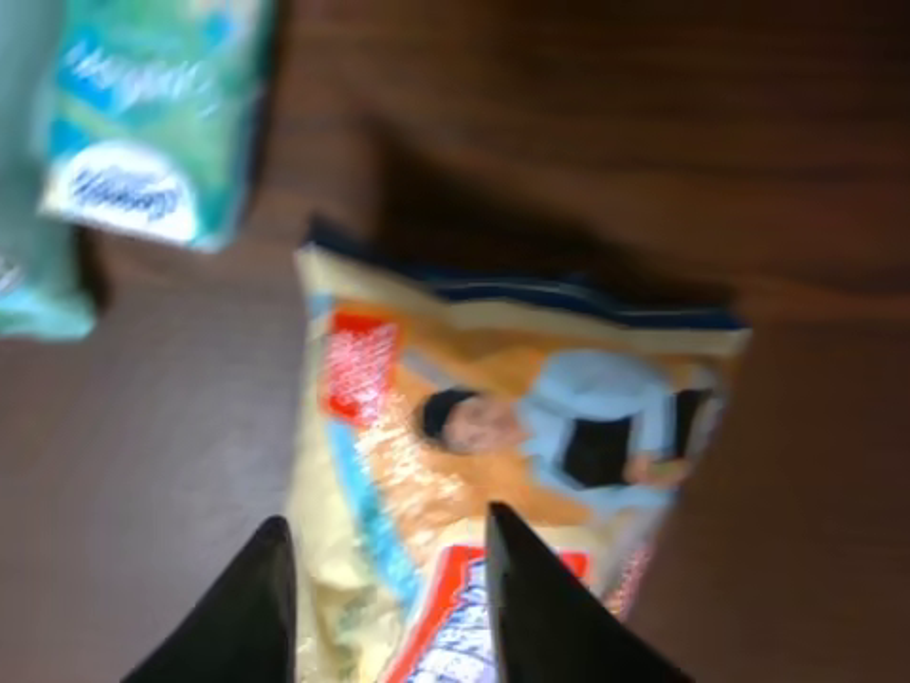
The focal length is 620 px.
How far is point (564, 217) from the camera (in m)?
0.193
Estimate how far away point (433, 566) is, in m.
0.161
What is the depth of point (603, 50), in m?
0.180
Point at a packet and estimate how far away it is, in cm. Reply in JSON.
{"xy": [163, 57], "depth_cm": 15.6}
